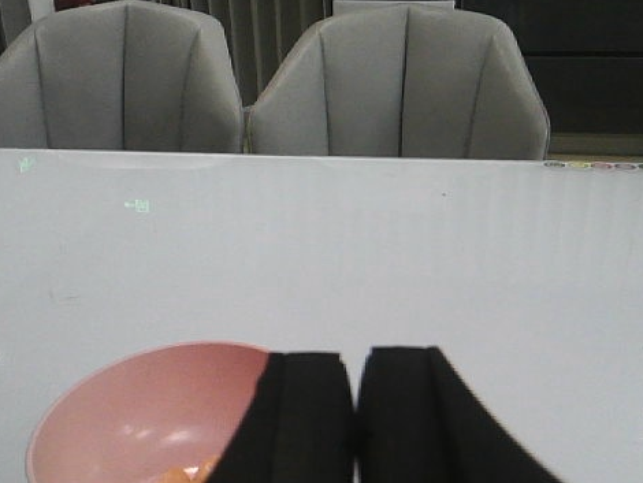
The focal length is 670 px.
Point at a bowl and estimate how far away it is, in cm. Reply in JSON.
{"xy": [166, 409], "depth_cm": 37.5}
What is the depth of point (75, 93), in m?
1.20
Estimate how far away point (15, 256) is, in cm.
62.3
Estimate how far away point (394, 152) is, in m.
1.17
